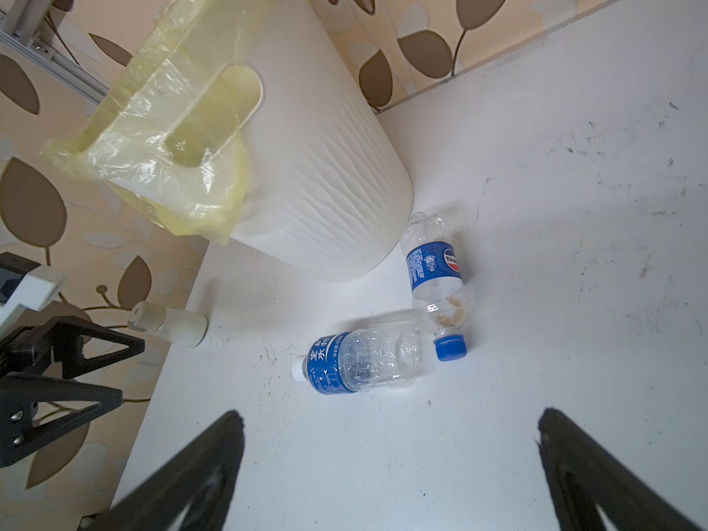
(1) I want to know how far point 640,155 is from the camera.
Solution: Close to 27.2 centimeters.
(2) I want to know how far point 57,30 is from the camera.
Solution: Close to 60.0 centimeters.
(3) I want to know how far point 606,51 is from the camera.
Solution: Close to 33.6 centimeters.
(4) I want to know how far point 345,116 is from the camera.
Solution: Close to 30.7 centimeters.
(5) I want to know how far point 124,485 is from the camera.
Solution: Close to 59.5 centimeters.
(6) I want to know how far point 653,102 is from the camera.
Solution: Close to 28.2 centimeters.
